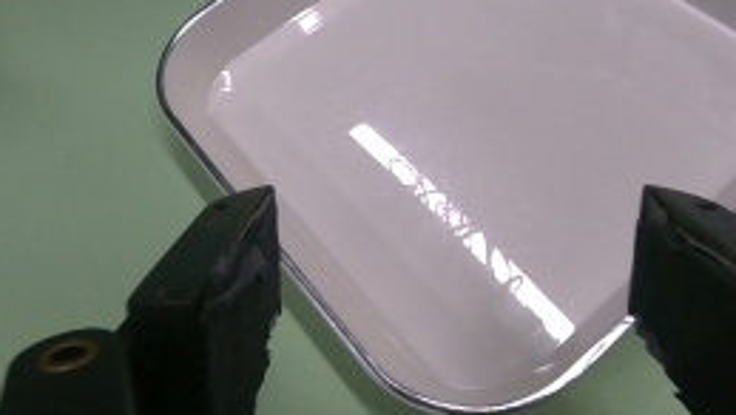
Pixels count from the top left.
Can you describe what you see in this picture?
A shiny white tray with a dark rim sits on a green surface, reflecting a bright strip of light, with two dark gripper fingers in the foreground.
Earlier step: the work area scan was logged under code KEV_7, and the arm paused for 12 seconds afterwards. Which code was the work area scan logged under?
The work area scan was logged under code KEV_7.
I'd like the distance from the camera to the spot at pixel (x=731, y=66).
approx. 16.9cm
how far away is the spot at pixel (x=106, y=319) from the camera in this shot
approx. 17.1cm
What's farther from the viewpoint: the spot at pixel (x=353, y=58) or the spot at pixel (x=572, y=282)?
the spot at pixel (x=353, y=58)
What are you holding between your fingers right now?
Nothing that I can see.
Is the spot at pixel (x=112, y=32) in front of the dish at (x=498, y=123), as seen from the camera?
no
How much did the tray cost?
I can't tell from the photo.
